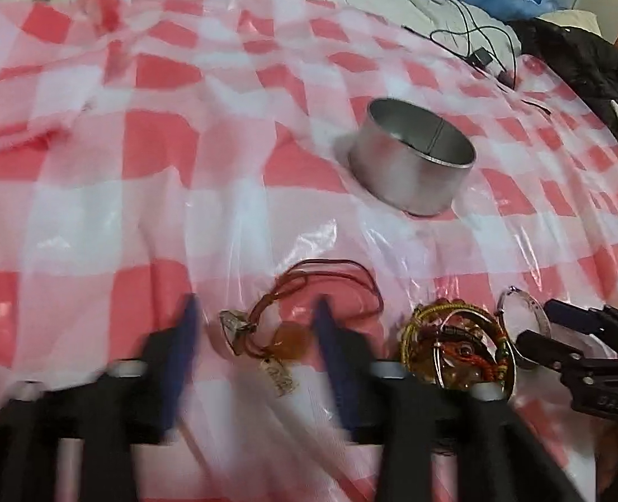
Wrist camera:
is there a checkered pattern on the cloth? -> yes, the cloth has a red and white checkered pattern.
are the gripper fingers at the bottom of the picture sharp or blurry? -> pretty blurry
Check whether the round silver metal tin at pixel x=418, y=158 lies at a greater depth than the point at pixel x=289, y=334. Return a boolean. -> True
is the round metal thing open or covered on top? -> it's open on top, with no lid on it.
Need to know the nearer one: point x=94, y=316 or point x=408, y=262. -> Point x=94, y=316 is closer.
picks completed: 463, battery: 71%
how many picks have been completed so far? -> 463 picks have been completed.
